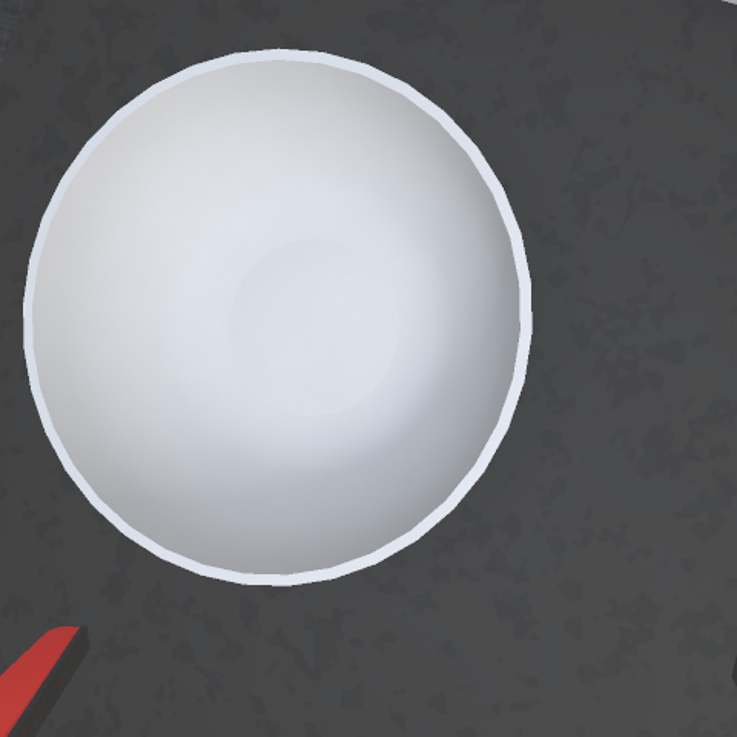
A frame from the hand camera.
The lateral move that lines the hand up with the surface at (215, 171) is 6.7 cm left.
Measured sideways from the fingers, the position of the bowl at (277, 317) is 4.9 cm left.
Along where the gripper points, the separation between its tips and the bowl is 14.7 cm.
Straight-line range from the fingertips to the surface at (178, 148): 17.5 cm.
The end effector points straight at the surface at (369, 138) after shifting 1.7 cm left and 6.6 cm up.
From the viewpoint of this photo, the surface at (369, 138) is 22.0 cm away.
